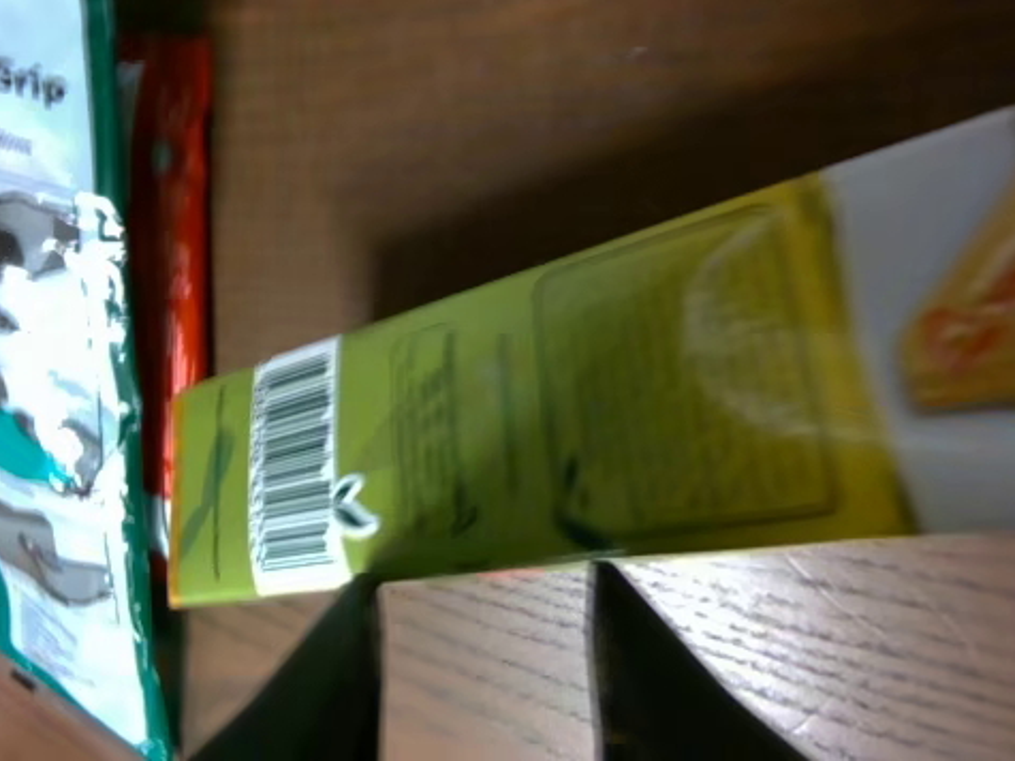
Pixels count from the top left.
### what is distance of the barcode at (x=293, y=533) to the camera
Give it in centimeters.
11.8 centimeters.

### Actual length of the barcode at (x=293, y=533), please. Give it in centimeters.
4.2 centimeters.

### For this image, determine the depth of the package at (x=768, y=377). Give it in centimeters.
8.5 centimeters.

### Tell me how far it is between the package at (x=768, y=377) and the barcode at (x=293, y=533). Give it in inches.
3.1 inches.

